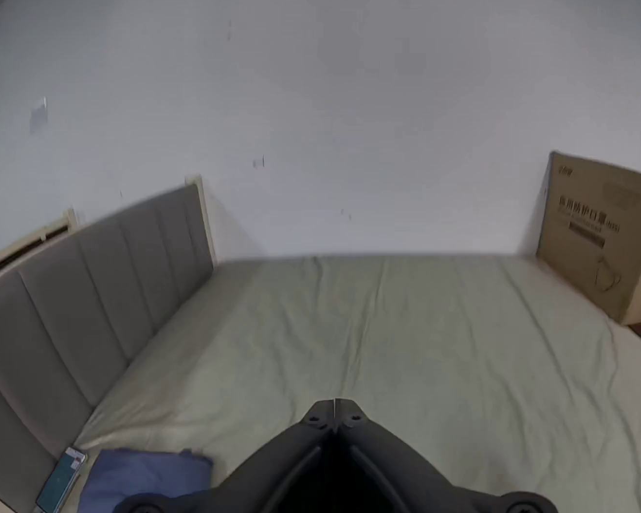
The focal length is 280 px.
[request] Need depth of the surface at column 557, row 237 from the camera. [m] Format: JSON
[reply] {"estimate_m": 0.92}
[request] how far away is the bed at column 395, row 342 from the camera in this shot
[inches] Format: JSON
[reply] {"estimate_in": 24}
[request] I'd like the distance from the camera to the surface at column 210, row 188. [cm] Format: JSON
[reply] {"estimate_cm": 108}
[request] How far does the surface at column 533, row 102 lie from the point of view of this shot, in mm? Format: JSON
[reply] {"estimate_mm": 829}
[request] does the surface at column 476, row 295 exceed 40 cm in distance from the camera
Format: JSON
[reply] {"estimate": true}
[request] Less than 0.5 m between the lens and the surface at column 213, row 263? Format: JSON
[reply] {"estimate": false}
